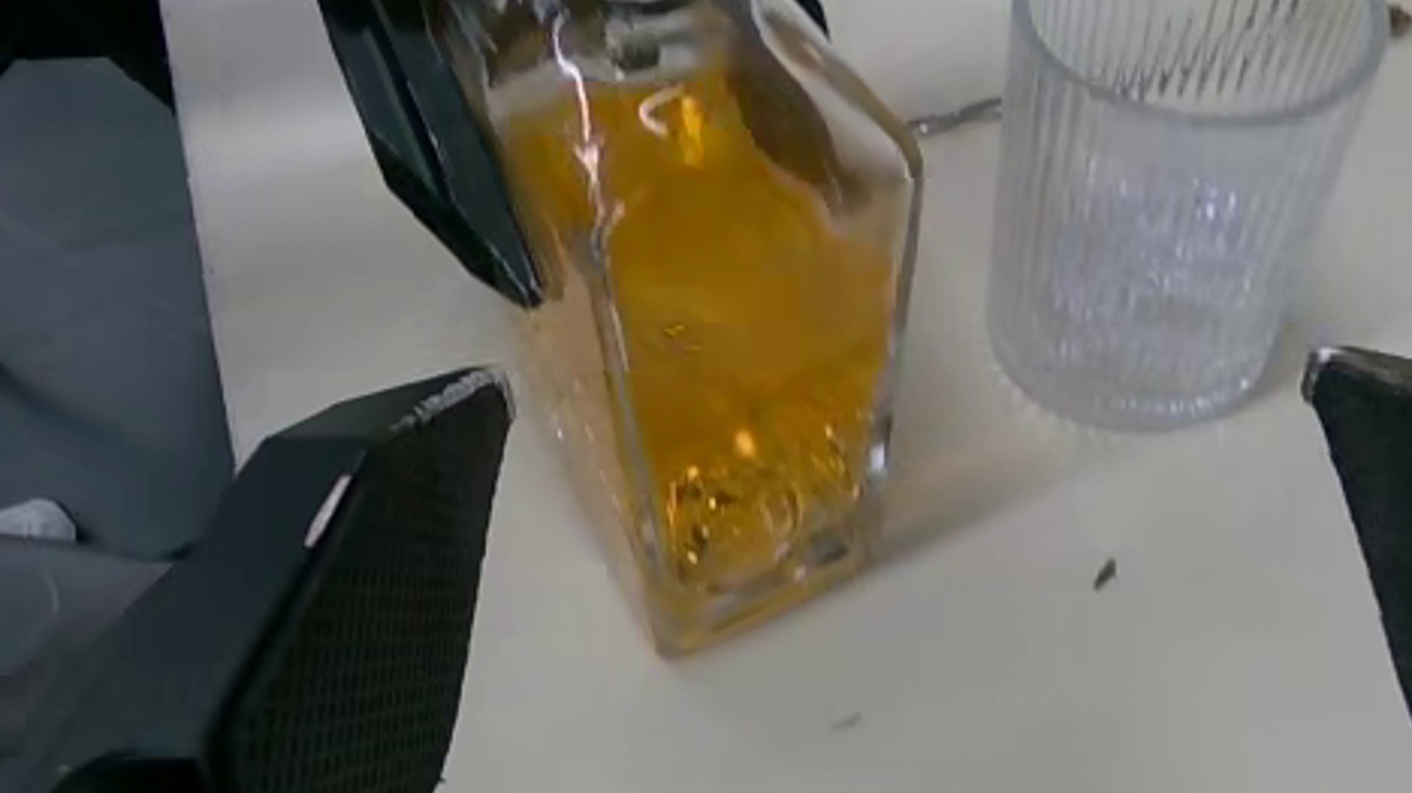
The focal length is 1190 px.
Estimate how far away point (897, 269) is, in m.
0.19
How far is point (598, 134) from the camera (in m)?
0.16
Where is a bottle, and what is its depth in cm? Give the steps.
Location: (710, 179)
Edges: (517, 218), (888, 111)
Apparent size = sqrt((888 - 517)**2 + (218 - 111)**2) = 386 px
Physical size ~ 5.9 cm
Depth = focal length * physical size / apparent size = 1190 * 5.9 / 386 = 18.2 cm
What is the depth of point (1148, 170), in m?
0.21
